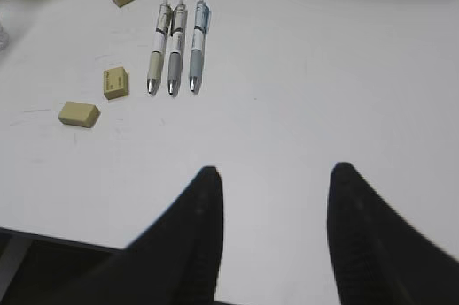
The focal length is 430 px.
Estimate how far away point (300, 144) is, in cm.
38.5
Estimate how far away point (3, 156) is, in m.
0.410
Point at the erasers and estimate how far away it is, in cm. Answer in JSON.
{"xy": [114, 81], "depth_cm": 43.8}
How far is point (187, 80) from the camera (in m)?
0.445
